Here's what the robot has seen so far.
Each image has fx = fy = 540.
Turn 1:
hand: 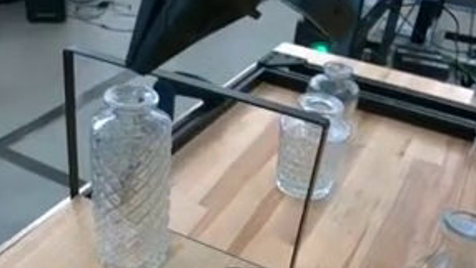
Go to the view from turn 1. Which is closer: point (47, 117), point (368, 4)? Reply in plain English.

Point (368, 4) sits closer.

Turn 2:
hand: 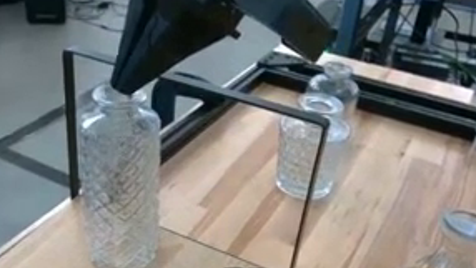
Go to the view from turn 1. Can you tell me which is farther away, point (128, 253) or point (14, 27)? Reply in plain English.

Point (14, 27) is further.

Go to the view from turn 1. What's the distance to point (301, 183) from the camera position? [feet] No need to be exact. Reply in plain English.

That's 2 feet.

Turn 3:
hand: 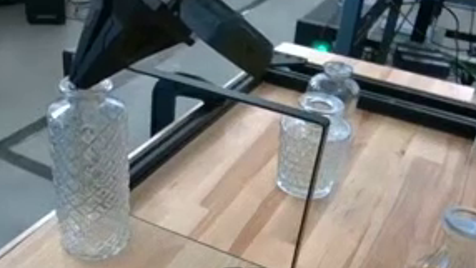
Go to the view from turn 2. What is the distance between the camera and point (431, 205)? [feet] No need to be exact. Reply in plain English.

Close to 2 feet.

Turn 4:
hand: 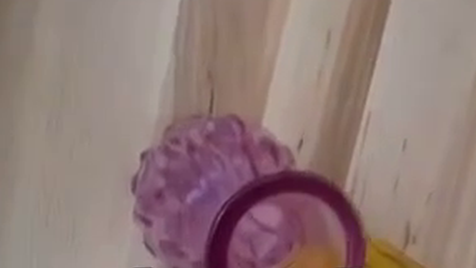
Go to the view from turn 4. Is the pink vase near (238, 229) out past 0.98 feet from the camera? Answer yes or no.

no

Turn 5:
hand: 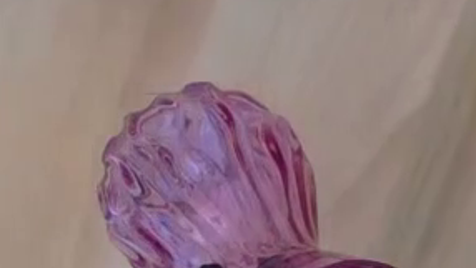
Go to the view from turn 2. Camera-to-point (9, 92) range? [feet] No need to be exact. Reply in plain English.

8 feet or so.

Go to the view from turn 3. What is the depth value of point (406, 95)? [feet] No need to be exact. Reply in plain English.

3 feet or so.

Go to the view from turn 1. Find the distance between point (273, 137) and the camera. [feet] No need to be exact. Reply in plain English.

I'd say 2 feet.

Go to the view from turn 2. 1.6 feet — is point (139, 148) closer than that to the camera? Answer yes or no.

yes

